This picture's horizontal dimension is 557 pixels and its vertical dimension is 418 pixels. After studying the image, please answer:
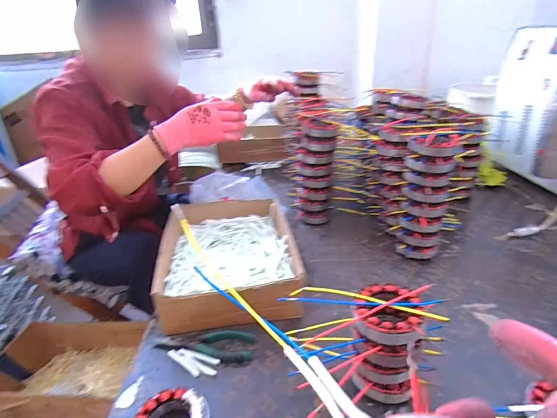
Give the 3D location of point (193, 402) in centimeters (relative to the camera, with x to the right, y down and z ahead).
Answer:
(-10.4, 23.6, 41.7)

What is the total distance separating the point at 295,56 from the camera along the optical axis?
1.881m

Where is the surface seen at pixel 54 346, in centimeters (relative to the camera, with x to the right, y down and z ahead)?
(-63.5, 38.9, 96.9)

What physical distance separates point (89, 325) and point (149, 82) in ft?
2.253

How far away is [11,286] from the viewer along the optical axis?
1.013 m

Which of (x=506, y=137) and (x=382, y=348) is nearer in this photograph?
(x=382, y=348)

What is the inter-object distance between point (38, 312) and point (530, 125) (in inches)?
62.20

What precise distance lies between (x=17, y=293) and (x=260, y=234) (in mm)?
823

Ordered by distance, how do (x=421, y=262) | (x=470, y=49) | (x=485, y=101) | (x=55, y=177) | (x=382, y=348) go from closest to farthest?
(x=382, y=348) < (x=55, y=177) < (x=421, y=262) < (x=485, y=101) < (x=470, y=49)

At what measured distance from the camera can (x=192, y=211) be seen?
3.868 ft

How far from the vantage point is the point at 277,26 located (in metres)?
1.816

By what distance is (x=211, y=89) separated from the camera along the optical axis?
201.7 centimetres

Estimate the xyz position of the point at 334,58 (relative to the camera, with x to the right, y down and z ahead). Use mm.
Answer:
(301, -805, 1832)

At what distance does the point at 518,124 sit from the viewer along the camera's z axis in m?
0.949

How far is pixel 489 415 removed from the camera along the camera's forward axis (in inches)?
6.73

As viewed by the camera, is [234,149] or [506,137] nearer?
[506,137]

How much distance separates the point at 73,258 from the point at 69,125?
41.7cm

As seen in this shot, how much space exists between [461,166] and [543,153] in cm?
17.4

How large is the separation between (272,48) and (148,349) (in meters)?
1.754

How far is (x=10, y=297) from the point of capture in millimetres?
1002

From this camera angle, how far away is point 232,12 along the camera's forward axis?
1.780 meters

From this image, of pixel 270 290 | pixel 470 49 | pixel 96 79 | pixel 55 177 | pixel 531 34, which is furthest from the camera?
pixel 470 49

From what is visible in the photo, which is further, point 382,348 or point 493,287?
point 493,287
